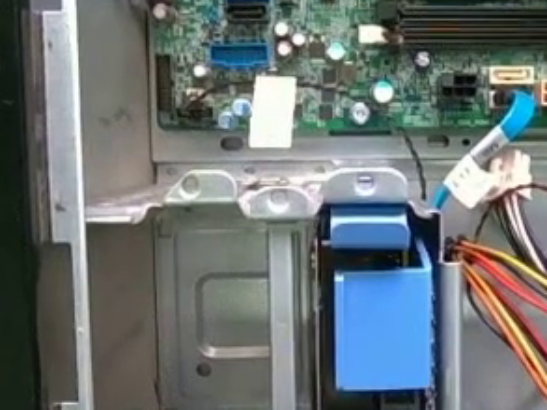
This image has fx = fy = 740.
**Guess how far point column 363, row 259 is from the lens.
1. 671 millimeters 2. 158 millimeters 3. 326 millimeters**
2.

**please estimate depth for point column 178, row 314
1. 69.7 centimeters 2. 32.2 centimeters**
2.

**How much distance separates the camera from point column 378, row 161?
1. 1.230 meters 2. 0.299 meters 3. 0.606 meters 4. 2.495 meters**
2.

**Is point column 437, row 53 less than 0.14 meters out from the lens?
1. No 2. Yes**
1.

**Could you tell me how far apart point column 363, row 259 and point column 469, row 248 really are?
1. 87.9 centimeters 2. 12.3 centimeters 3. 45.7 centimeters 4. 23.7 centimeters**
2.

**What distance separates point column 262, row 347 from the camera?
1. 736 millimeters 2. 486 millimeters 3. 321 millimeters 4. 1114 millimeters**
3.

